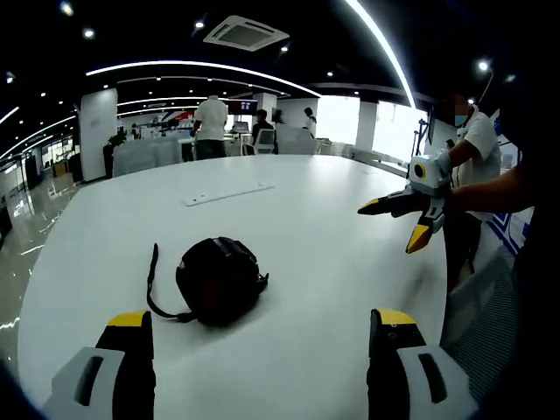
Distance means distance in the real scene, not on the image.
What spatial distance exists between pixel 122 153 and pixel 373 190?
1.430 m

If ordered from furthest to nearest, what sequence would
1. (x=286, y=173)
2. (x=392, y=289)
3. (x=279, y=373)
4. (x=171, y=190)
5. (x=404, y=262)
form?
(x=286, y=173)
(x=171, y=190)
(x=404, y=262)
(x=392, y=289)
(x=279, y=373)

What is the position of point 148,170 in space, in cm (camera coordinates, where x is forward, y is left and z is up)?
(77.1, 60.9, 26.0)

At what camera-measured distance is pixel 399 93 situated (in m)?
3.156

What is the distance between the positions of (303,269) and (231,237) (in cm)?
14.3

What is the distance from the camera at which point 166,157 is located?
1007 mm

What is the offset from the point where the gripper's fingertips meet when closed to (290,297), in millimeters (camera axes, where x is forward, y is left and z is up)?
(113, -26, -41)

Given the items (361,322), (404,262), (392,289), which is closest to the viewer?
(361,322)

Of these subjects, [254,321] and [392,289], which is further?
[392,289]

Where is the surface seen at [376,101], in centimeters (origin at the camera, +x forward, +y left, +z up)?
(403.9, -329.5, 367.3)

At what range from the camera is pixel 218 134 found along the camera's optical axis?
2737 mm

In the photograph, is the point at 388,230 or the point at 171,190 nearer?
the point at 388,230

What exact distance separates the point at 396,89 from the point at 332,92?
2464mm

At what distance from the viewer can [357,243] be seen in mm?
350

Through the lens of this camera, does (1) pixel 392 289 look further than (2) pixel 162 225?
No

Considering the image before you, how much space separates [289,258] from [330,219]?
0.195 m

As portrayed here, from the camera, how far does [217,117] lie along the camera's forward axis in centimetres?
263.2

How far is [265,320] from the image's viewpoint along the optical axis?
0.194 metres

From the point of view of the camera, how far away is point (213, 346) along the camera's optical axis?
15.7 cm

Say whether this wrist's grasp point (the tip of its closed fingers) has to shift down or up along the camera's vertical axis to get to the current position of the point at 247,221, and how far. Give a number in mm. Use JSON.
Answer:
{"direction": "up", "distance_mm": 58}

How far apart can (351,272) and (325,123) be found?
6664 mm

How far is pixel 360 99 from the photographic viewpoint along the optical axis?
441.1 centimetres

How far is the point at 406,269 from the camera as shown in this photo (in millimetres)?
280

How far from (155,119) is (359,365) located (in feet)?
22.869

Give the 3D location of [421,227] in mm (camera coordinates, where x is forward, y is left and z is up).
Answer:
(191, -210, -9)

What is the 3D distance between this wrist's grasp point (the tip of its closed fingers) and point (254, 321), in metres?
0.097

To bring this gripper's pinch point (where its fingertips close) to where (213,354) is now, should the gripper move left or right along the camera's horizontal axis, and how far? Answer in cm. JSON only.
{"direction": "left", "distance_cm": 5.9}
